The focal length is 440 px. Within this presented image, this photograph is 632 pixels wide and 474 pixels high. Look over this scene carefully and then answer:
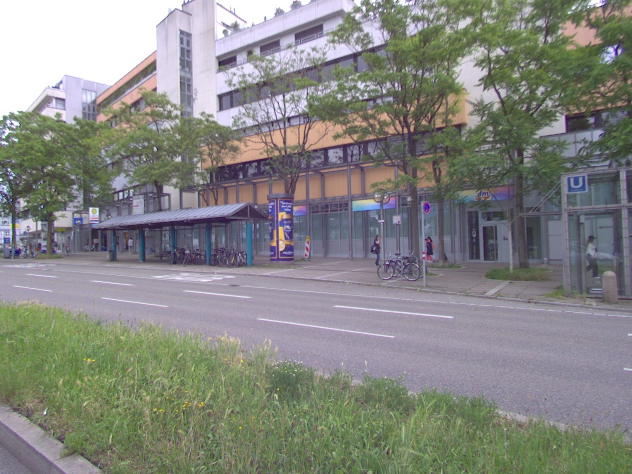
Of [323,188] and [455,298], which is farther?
[323,188]

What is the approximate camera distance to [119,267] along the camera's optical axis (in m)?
27.5

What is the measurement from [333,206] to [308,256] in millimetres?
5357

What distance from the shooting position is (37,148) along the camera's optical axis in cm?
3300

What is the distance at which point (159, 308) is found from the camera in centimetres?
1030

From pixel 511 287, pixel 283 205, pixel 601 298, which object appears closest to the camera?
pixel 601 298

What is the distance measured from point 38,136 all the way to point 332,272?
93.1ft

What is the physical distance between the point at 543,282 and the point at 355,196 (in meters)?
16.9

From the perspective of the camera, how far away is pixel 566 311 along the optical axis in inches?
449

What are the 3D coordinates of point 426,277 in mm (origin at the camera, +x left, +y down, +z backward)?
(-4673, 1696, -19153)

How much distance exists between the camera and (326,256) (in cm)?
3360

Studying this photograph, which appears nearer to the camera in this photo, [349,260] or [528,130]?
[528,130]

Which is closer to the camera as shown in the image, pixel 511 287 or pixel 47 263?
pixel 511 287

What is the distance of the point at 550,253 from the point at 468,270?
6.53 m

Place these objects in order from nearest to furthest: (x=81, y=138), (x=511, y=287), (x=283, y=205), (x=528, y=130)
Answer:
(x=511, y=287)
(x=528, y=130)
(x=283, y=205)
(x=81, y=138)

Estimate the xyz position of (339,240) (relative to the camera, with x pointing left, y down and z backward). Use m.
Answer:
(-1.74, 0.24, -33.11)

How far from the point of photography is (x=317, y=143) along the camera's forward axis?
112 ft

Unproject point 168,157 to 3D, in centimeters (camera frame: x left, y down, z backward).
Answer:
(1300, -677, -3746)

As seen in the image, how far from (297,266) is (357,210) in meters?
6.28

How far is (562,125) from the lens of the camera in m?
28.1

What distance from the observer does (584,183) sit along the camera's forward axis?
12.8 meters

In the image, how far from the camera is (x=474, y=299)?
13416mm

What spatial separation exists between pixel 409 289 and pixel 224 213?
13.0 m
